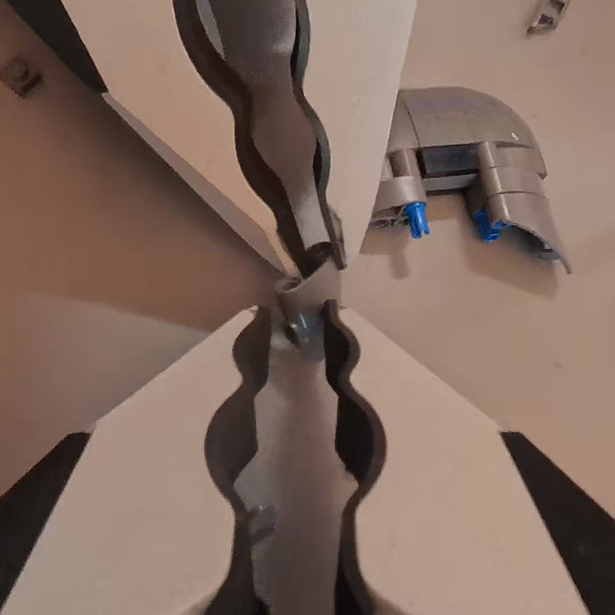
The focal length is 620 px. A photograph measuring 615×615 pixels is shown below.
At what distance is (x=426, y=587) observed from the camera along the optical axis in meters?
0.068

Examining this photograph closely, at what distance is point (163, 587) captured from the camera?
0.067 metres

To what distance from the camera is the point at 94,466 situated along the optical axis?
0.280ft

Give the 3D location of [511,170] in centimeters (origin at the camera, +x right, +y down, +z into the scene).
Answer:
(5.7, -3.7, 18.0)

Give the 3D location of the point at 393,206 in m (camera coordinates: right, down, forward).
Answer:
(0.023, -0.026, 0.171)

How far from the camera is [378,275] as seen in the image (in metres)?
0.181

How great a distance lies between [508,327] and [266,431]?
76 mm

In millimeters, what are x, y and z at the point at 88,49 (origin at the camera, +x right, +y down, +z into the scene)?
(-42, -48, 124)

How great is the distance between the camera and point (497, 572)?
71 mm

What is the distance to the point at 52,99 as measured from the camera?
180 millimetres

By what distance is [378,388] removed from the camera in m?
0.103

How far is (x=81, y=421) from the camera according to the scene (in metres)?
0.157

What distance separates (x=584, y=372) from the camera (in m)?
0.181
